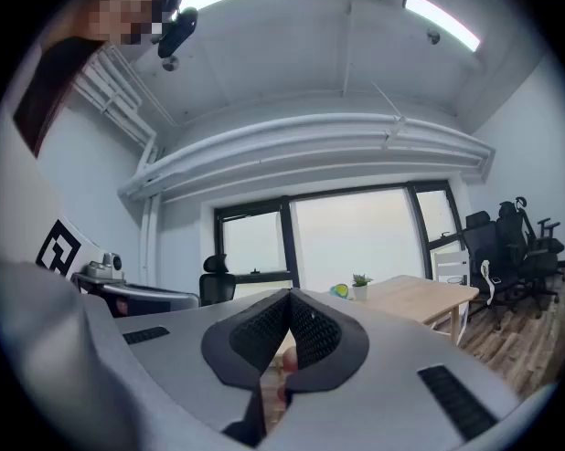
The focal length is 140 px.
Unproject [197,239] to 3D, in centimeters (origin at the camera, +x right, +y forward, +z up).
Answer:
(-91.6, 137.5, -15.5)

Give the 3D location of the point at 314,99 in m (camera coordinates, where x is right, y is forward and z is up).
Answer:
(0.322, 1.146, 1.346)

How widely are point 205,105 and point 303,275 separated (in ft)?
6.821

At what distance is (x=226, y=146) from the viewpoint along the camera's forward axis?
95.2 centimetres

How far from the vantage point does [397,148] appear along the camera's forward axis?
1093mm

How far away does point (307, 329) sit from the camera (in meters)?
0.083

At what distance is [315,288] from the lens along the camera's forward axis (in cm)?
144.6

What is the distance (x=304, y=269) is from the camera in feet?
4.929

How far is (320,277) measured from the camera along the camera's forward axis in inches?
57.53

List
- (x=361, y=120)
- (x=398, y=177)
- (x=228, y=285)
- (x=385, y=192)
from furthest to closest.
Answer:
(x=385, y=192) > (x=398, y=177) > (x=228, y=285) > (x=361, y=120)

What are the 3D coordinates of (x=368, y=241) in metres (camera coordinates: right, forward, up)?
(1.002, 1.437, -0.189)

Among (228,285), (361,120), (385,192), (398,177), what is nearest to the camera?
(361,120)

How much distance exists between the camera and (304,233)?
157.1cm

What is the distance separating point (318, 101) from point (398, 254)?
1.971m

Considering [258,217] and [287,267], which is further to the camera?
[258,217]

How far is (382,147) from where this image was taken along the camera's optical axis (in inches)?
41.14

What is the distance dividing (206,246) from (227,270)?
1.624 ft

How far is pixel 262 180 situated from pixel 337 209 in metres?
0.920

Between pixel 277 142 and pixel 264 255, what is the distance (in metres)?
1.171

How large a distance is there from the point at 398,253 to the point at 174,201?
2.897 metres

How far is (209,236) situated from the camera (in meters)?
1.531

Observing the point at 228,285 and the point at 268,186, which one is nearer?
the point at 228,285

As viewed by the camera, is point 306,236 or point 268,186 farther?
point 306,236
